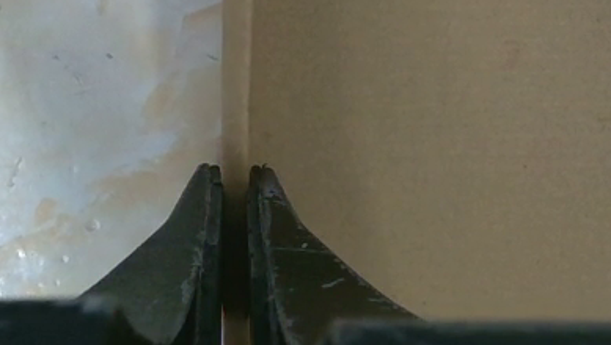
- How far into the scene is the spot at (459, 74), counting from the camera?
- Roughly 0.160 m
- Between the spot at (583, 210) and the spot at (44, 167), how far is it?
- Roughly 0.131 m
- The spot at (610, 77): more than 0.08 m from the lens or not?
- Yes
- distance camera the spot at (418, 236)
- Roughly 0.172 m
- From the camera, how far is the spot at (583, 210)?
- Roughly 0.176 m
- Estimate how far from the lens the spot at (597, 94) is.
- Roughly 0.167 m
